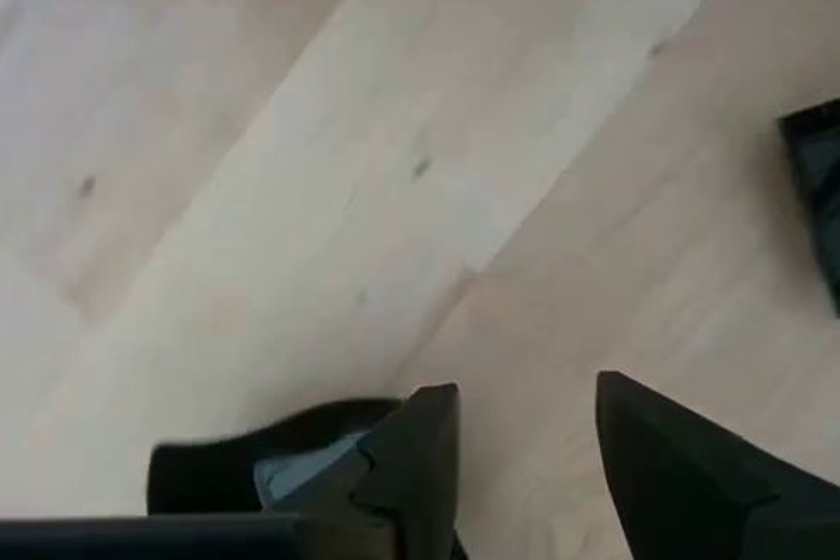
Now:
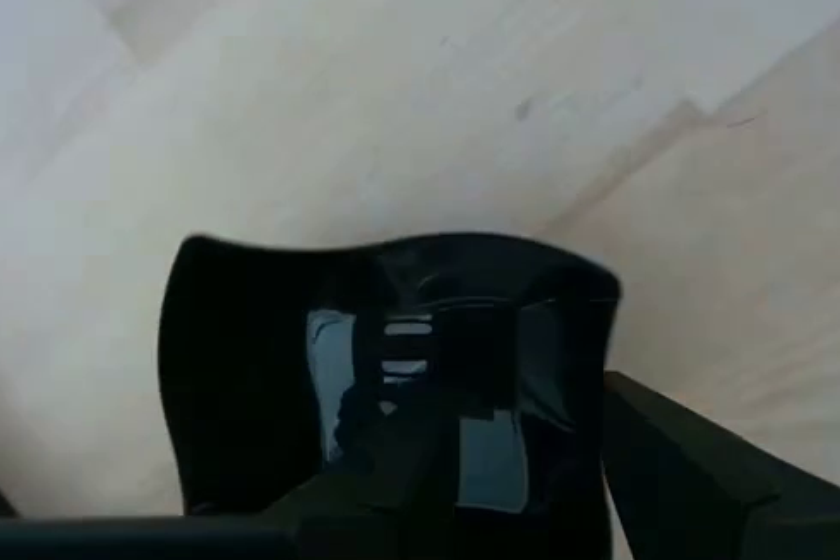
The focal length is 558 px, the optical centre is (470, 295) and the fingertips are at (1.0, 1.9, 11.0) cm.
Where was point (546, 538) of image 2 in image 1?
out of view
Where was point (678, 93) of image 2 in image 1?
[458, 263]
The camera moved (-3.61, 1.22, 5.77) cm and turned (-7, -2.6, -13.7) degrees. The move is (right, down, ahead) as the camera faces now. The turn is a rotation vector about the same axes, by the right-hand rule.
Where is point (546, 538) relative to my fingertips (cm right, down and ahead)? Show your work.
In image 1: out of view, so can't triangulate
Depth ≈ 10.6 cm
Right of the camera = (x − centre x) × depth ÷ focal length = (546 − 470) × 10.6 ÷ 558 = 1.4 cm
Down from the camera = (y − centre y) × depth ÷ focal length = (538 − 295) × 10.6 ÷ 558 = 4.6 cm
Offset = (right, down, depth) − fingertips = (1.4, 4.6, 10.6) − (1.0, 1.9, 11.0) = (0.4, 2.7, -0.4) cm
Between the fingers? no
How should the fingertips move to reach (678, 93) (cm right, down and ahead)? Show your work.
In image 1: (458, 263)
Lens distortion: small
With the camera's turn undone = (458, 263) rotated by (7, 2.6, 13.7) degrees = (499, 195)
Parallax in x = 499 − 678 = -179 px
Pixels from centre = 499 − 470 = 29 px
Depth = (focal length × move right − pixels from centre × move ahead) ÷ parallax = (558 × (-3.61) − 29 × 5.77) ÷ (-179) = (-2014.38 − 167.33) ÷ (-179) = -2181.71 ÷ (-179) = 12.2 cm
Right of the camera = (x − centre x) × depth ÷ focal length = (678 − 470) × 12.2 ÷ 558 = 4.5 cm
Down from the camera = (y − centre y) × depth ÷ focal length = (93 − 295) × 12.2 ÷ 558 = -4.4 cm
Offset = (right, down, depth) − fingertips = (4.5, -4.4, 12.2) − (1.0, 1.9, 11.0) = (3.5, -6.3, 1.2) cm
Between the fingers? no
